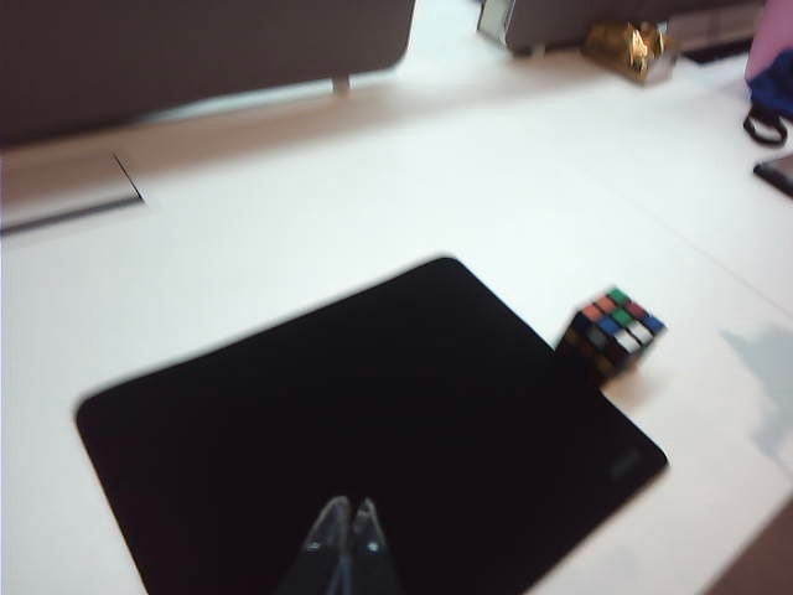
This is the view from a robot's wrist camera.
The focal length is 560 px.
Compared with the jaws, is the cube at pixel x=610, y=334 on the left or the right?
Right.

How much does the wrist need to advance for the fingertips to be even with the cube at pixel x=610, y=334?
Around 12.9 inches.

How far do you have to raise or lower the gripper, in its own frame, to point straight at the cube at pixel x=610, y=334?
Down: 6.7 inches.

